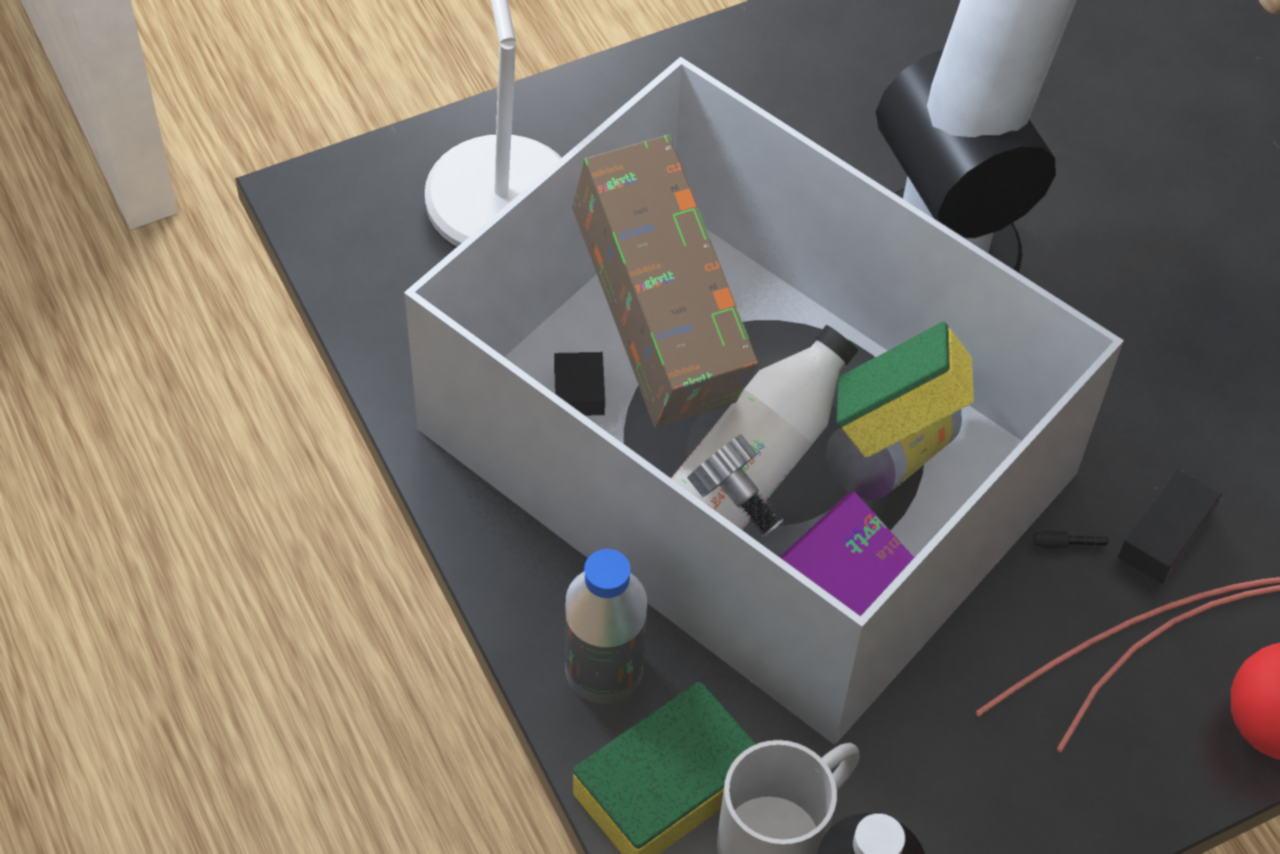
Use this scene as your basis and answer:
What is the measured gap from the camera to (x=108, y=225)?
2.785 m

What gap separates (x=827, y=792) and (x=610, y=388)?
398 mm

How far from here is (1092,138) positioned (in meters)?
1.861

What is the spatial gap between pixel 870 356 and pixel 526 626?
345 millimetres

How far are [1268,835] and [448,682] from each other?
0.900m

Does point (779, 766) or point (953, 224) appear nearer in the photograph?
point (779, 766)

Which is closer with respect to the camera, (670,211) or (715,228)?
(670,211)

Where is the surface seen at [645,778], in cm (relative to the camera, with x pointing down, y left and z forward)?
(23.5, -0.4, 147.7)

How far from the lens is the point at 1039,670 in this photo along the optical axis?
1.571m

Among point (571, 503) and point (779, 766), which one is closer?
point (779, 766)

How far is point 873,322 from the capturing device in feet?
5.627

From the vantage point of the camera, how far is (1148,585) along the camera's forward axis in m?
1.618

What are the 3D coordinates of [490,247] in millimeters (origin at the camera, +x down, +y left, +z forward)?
(-129, 108, 1589)

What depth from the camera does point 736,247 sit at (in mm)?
1778

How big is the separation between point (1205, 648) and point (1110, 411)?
0.691 feet

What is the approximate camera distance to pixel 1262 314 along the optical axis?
1761 mm

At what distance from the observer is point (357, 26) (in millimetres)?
2990
